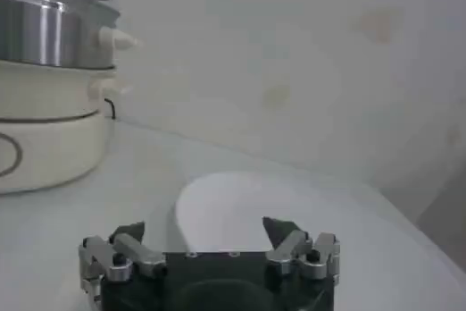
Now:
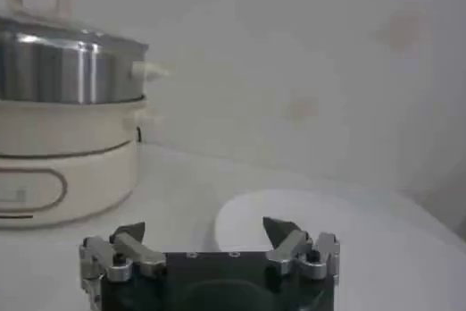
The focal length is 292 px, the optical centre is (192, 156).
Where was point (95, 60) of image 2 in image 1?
[61, 19]
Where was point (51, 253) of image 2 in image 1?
[1, 222]
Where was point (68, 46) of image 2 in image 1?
[29, 1]
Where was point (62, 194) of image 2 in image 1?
[16, 162]
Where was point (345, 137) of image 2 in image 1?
[315, 128]
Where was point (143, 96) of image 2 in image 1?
[113, 67]
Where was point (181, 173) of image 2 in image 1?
[151, 153]
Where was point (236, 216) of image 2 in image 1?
[200, 196]
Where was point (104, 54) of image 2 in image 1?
[71, 14]
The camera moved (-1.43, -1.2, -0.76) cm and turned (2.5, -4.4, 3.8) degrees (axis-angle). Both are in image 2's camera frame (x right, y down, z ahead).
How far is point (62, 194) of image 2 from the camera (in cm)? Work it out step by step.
In image 1: (16, 162)
Lens distortion: small
With the camera's turn undone = (16, 162) rotated by (-2.5, 4.4, -3.8) degrees = (46, 185)
Parallax in x = 46 - 62 = -16 px
Pixels from centre = 46 - 192 = -146 px
Depth = (focal length · move right - pixels from centre · move ahead) / parallax = (292 · (-1.43) - (-146) · (-0.76)) / (-16) = (-417.56 - 110.96) / (-16) = -528.52 / (-16) = 33.0 cm
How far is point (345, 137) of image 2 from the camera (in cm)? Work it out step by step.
In image 1: (315, 128)
Lens distortion: small
With the camera's turn undone = (315, 128) rotated by (-2.5, 4.4, -3.8) degrees = (340, 131)
Parallax in y = 131 - 137 = -6 px, too small to triangulate
Estimated depth ≈ 63.0 cm
